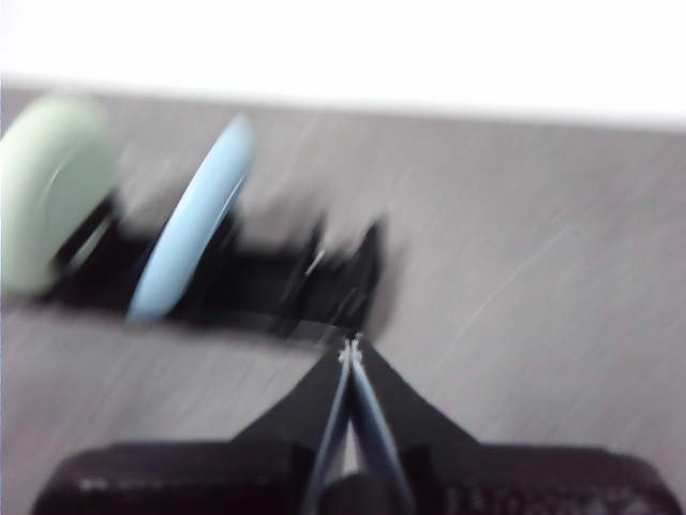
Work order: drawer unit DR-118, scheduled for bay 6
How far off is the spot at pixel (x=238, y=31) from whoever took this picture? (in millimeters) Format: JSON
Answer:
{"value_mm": 798}
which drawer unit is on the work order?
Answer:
The work order lists drawer unit DR-118.
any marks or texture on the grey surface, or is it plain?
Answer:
It's mottled grey with some faint pale streaks.
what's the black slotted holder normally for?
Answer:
Holding dishes upright
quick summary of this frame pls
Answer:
A blurry view of a black rack on a grey surface holding a light blue and a pale green disc-shaped item, with dark gripper fingers at the bottom.
